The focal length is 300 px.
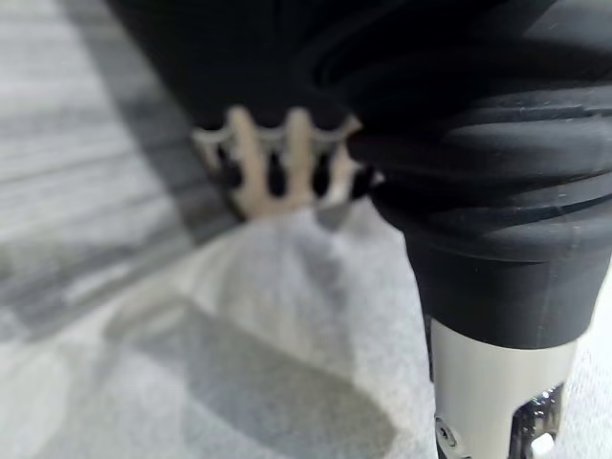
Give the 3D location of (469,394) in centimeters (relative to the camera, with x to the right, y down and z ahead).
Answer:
(4.4, 4.1, 8.4)

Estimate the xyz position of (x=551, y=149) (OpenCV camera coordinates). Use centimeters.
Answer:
(3.9, -1.6, 4.9)

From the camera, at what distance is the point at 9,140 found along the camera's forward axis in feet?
0.455

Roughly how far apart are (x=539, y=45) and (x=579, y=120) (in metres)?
0.015

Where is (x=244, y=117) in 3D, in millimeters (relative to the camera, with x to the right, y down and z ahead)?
(-25, -48, 110)

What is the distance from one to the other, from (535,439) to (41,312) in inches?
7.56

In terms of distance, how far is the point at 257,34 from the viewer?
73 millimetres

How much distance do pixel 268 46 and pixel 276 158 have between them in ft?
0.194

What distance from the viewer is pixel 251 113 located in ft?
0.342

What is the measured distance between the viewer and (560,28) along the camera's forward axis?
0.139ft

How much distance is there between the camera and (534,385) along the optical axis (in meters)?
0.077

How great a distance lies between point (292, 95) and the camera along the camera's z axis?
0.095 metres

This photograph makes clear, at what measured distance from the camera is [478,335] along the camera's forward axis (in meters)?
0.078

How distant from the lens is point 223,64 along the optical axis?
0.084 metres

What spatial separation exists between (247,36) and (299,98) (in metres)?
0.026

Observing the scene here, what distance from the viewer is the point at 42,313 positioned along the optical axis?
137mm
